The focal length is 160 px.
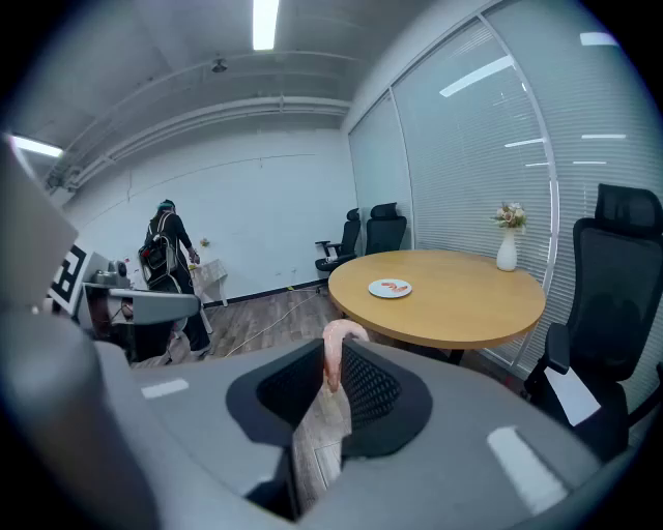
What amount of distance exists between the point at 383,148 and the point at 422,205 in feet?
2.54

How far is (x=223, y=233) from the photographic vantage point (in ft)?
6.39

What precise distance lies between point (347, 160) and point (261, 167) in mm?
1295

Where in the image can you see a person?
(180, 230)

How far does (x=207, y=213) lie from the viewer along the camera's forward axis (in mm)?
1834

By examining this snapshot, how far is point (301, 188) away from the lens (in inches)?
84.06

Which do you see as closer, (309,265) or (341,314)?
(341,314)

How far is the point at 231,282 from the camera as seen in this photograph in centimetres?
209.3

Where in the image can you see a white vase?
(507,248)

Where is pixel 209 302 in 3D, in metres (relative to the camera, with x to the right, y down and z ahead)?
(-1.918, 0.635, 2.002)

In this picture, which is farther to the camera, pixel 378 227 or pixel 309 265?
pixel 309 265

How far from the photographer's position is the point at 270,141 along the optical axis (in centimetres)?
188.1

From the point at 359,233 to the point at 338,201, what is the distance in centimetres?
59.4

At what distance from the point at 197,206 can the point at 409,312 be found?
2.75 m

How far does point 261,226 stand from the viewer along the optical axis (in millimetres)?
2087

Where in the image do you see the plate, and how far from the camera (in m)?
(390,289), 0.520 m

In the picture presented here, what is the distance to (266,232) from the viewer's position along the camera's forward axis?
6.968ft

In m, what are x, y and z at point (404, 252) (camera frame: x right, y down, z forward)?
(0.512, -0.071, 1.072)

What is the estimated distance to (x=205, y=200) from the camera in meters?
1.79

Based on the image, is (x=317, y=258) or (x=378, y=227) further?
(x=317, y=258)
